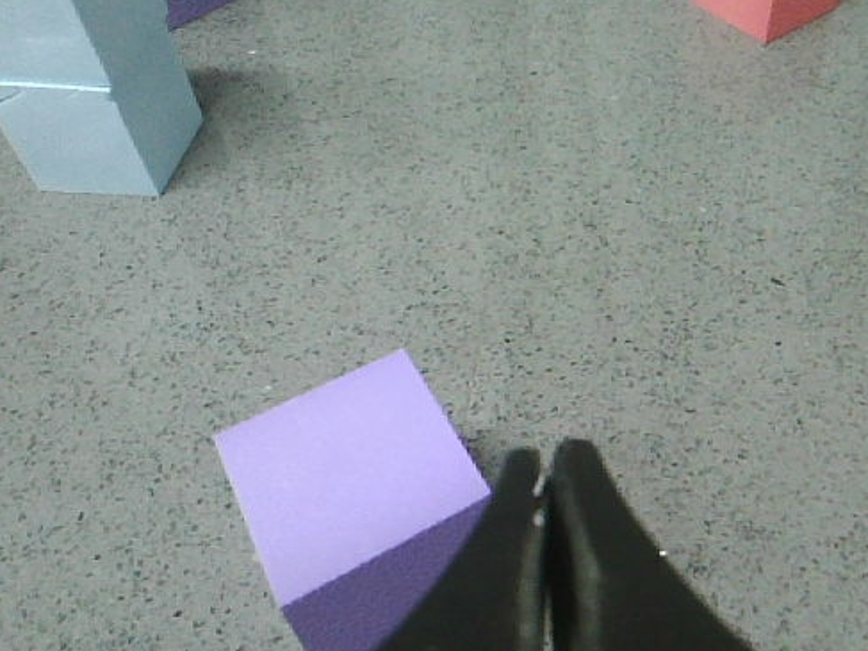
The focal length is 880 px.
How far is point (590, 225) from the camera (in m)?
0.398
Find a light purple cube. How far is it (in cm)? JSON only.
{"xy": [359, 484], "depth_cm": 24.5}
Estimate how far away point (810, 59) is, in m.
0.483
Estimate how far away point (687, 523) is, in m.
0.298
